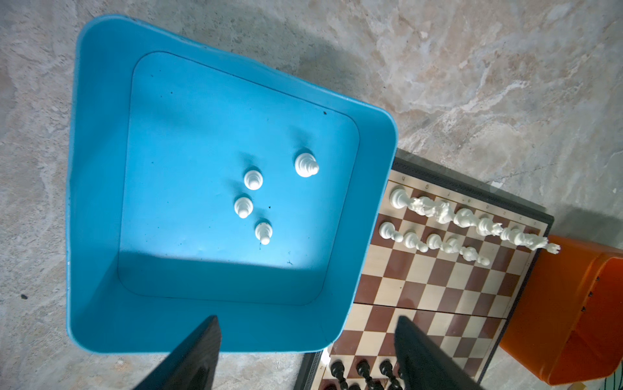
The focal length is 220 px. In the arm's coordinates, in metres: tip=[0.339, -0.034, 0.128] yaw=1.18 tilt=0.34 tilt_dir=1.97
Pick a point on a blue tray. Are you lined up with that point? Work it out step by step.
Blue tray: pixel (94, 202)
Spot straight below the gripper: (274, 229)
Error right in the picture ≈ -0.112 m
Error up in the picture ≈ 0.040 m
Picture right, in the arm's axes = (cos(yaw), sin(yaw)) = (cos(1.18), sin(1.18)) = (0.381, 0.925)
Picture up, in the arm's axes = (-sin(yaw), cos(yaw)) = (-0.925, 0.381)
Move = error right · picture right + error up · picture up = -0.112 · (0.381, 0.925) + 0.040 · (-0.925, 0.381) = (-0.080, -0.088) m
Goal = tip + move = (0.339, -0.034) + (-0.080, -0.088) = (0.259, -0.122) m
Distance to move = √((-0.080)² + (-0.088)²) = 0.119 m
Lined up (within 0.02 m)? 0.119 ≥ 0.02, so no
